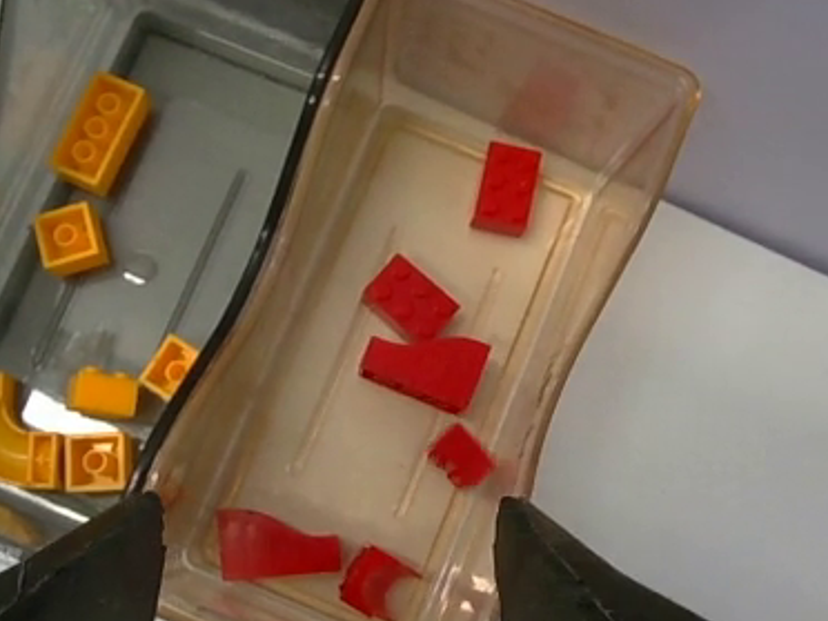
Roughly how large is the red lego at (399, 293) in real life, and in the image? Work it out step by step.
Physical span: about 2.4 cm
Edges: (377, 274), (441, 329)
Apparent span = sqrt((441 - 377)^2 + (329 - 274)^2) = 84 px
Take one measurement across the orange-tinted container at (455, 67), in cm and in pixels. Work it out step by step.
Physical span: about 7.8 cm
Edges: (261, 280), (555, 397)
Apparent span = sqrt((555 - 261)^2 + (397 - 280)^2) = 316 px
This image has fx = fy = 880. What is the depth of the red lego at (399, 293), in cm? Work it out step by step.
Depth = focal length * physical span / apparent span = 880 * 2.4 / 84 = 25.1 cm
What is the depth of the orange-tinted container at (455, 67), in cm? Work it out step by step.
Depth = focal length * physical span / apparent span = 880 * 7.8 / 316 = 21.7 cm
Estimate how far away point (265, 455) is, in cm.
25.1
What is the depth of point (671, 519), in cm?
25.4
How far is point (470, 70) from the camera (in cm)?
23.3
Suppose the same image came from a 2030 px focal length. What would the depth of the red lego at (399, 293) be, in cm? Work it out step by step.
Depth = focal length * physical span / apparent span = 2030 * 2.4 / 84 = 58.0 cm
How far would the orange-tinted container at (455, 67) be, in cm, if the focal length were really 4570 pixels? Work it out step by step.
Depth = focal length * physical span / apparent span = 4570 * 7.8 / 316 = 112.8 cm
